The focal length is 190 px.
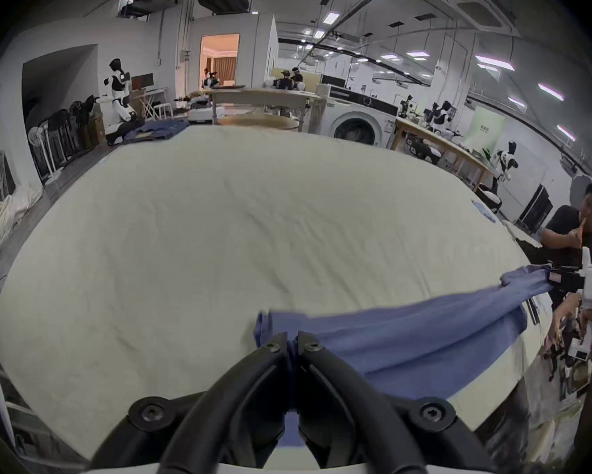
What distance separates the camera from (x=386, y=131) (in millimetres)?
1331

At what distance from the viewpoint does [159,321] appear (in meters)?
0.17

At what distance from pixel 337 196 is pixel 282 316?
1.014 ft

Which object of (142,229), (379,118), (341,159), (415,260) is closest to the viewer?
(142,229)

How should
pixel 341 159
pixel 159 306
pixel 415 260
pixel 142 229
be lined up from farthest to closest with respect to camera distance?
1. pixel 341 159
2. pixel 415 260
3. pixel 142 229
4. pixel 159 306

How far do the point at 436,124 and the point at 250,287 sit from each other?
487.3 cm

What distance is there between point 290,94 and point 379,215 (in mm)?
1283

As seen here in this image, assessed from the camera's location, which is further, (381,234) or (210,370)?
(381,234)

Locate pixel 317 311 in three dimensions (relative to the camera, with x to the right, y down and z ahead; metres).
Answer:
(0.027, 0.091, 0.226)

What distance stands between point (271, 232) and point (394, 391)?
269 mm

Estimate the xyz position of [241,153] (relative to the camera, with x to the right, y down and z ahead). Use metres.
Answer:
(-0.164, -0.254, 0.543)

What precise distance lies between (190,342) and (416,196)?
2.254ft

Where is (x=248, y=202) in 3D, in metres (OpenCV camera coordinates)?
(-0.090, -0.067, 0.363)

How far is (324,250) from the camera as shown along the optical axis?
11.99 inches

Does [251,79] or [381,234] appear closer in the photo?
[381,234]

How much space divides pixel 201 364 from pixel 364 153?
2.950 ft

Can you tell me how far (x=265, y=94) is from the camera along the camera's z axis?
1.17 meters

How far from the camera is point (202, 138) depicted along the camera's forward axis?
628mm

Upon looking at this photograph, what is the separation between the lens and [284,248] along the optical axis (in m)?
0.29

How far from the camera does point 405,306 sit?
0.817 feet

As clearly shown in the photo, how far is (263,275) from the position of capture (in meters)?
0.25

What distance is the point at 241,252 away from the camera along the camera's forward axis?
272 mm

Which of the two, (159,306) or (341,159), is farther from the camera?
(341,159)
